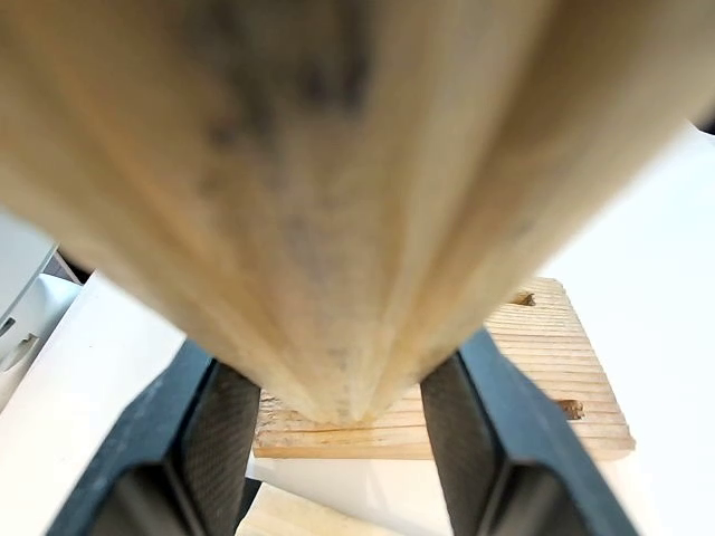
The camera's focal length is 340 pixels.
Q: From this vantage point, how far off is the spot at (134,203), in centimetres? Leave out the unit.
A: 4.2
Q: distance camera the wooden leg at (336,168)
Measure in centimetres. Leave out the unit.
A: 4.0
Q: Range to the spot at (430,429), in centimetres? Leave out the unit.
A: 8.2
